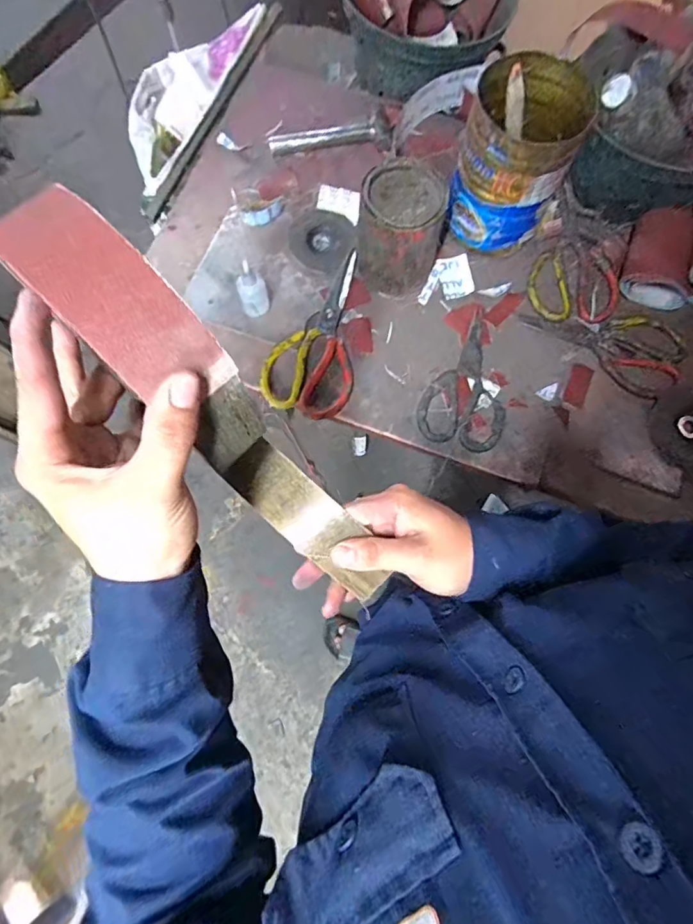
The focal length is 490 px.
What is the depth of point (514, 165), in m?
0.520
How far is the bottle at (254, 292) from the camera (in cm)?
57.2
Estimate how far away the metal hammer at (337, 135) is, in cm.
67.6
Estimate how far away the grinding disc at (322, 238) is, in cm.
63.5
